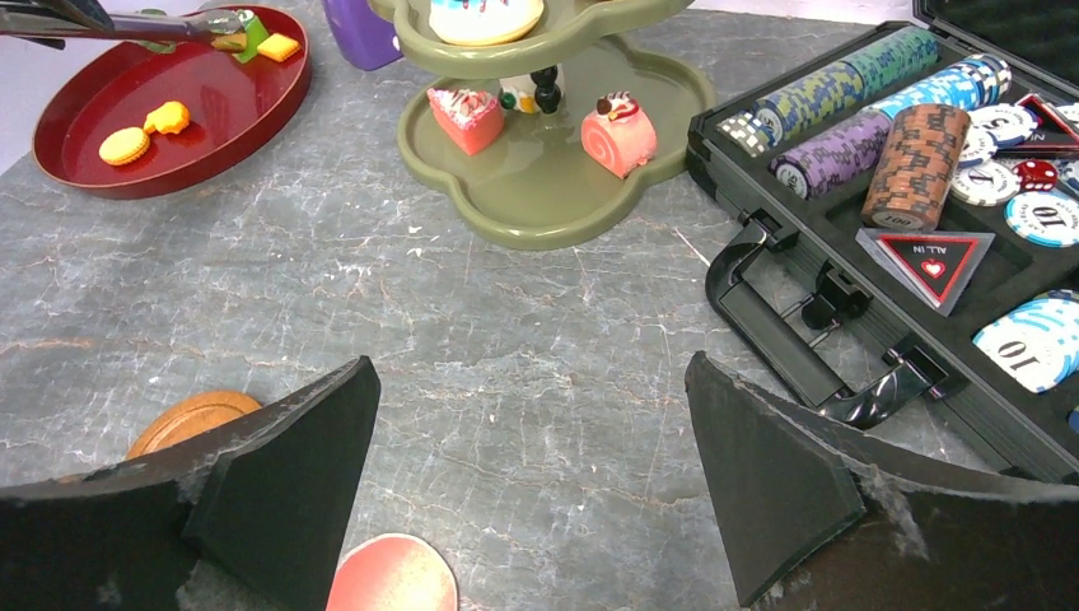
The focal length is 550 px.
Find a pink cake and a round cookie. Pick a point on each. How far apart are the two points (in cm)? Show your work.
Pink cake: at (616, 127), depth ≈ 41.3 cm
Round cookie: at (125, 145), depth ≈ 55.5 cm
Offset in the image plane ≈ 48.0 cm
Depth offset = 55.5 - 41.3 = 14.2 cm
Straight-line distance = √(offset in the image plane² + depth offset²) = √(48.0² + 14.2²) = 50.1 cm
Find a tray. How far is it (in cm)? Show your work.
Location: (537, 197)
Opposite edges: (432, 187), (711, 105)
Apparent size = √((711 - 432)² + (187 - 105)²) = 291 px
Real size ≈ 24.6 cm
Distance = focal length × real size / apparent size = 550 × 24.6 / 291 = 46.5 cm
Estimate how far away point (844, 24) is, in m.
0.516
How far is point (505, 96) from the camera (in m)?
0.493
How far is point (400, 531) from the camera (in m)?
0.326
